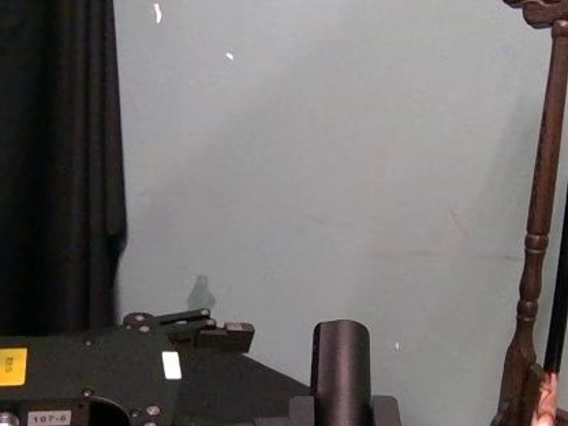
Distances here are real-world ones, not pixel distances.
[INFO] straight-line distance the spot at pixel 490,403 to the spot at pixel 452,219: 16.0 cm
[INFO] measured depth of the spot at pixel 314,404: 16.2 cm
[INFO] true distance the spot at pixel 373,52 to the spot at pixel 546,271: 26.2 cm
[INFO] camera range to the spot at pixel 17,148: 85.5 cm
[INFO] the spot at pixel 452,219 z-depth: 46.3 cm
